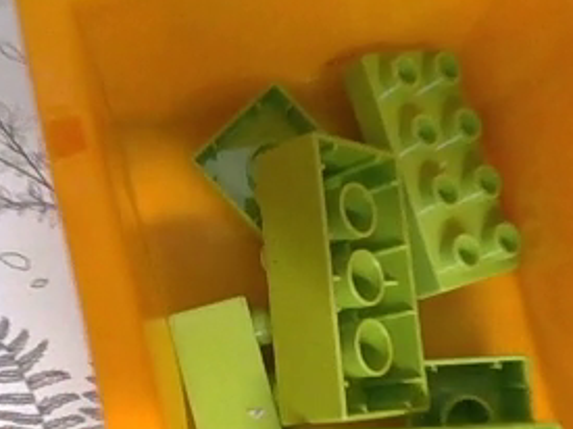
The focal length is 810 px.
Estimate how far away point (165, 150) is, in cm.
22.4
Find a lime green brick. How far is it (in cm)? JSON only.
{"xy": [226, 382], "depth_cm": 18.9}
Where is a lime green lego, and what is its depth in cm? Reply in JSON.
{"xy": [407, 94], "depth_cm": 20.9}
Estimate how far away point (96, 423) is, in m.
0.220
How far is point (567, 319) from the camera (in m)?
0.210
